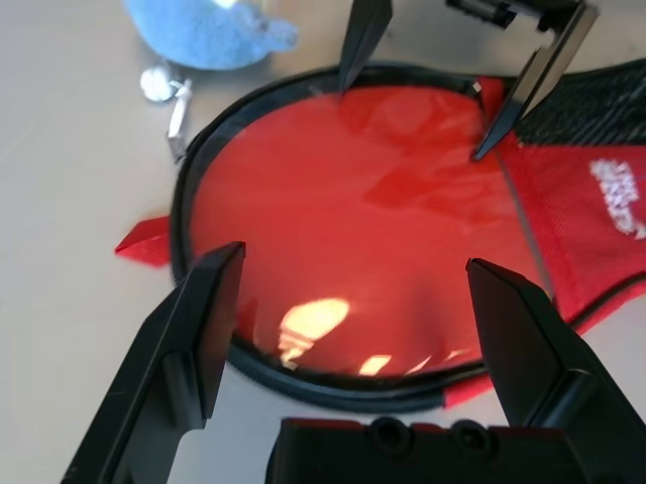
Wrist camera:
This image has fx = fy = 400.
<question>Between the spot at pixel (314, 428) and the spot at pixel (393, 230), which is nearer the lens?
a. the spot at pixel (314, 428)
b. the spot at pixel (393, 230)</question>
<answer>a</answer>
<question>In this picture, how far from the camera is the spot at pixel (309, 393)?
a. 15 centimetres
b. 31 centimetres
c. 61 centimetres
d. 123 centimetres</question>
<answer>a</answer>
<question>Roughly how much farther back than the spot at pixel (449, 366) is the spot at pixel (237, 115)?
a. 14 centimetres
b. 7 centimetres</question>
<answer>b</answer>
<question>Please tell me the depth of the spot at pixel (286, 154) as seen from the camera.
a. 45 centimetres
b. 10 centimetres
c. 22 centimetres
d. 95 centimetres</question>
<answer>c</answer>
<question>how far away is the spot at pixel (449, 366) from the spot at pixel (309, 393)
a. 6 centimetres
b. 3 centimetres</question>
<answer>a</answer>
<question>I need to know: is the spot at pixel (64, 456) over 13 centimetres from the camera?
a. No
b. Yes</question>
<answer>b</answer>
